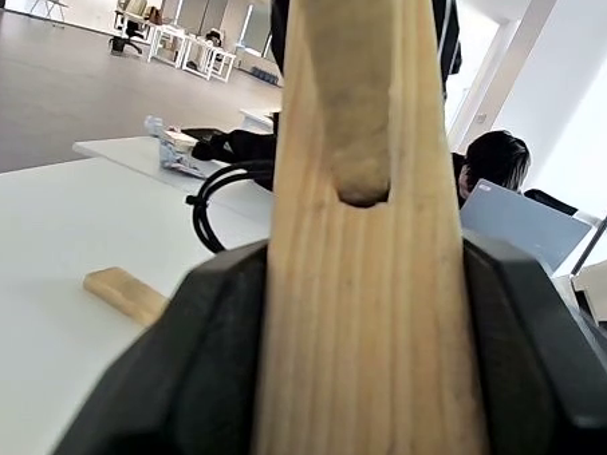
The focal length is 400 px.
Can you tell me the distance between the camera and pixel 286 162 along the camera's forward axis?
0.091 m

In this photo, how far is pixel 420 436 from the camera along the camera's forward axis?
0.223 ft

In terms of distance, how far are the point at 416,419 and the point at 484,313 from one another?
2.2 centimetres

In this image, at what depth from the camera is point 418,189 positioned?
0.270 feet

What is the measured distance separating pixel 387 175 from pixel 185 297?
0.043m

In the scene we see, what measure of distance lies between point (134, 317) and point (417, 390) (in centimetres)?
42.8

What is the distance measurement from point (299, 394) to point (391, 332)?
0.064ft

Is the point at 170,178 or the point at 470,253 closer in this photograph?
the point at 470,253

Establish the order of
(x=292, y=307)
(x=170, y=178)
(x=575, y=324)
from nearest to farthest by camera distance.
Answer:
(x=575, y=324)
(x=292, y=307)
(x=170, y=178)

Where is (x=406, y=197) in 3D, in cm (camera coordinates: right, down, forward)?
(2.2, -0.6, 8.2)

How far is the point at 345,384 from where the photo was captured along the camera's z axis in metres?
0.070

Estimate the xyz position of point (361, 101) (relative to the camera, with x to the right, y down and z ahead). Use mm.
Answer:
(9, -20, 62)

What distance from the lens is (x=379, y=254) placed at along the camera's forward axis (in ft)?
0.257

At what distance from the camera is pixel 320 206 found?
0.085 metres

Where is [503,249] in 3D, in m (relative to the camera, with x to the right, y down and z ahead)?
(0.037, 0.004, 0.071)

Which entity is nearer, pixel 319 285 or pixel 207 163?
pixel 319 285

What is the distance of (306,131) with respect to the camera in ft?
0.305

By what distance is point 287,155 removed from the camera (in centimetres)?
9.2

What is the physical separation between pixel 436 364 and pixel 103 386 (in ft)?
0.168

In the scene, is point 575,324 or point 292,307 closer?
point 575,324

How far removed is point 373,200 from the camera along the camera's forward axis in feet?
0.274

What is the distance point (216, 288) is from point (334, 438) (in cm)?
3.2

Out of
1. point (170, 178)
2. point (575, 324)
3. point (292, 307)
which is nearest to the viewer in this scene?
point (575, 324)
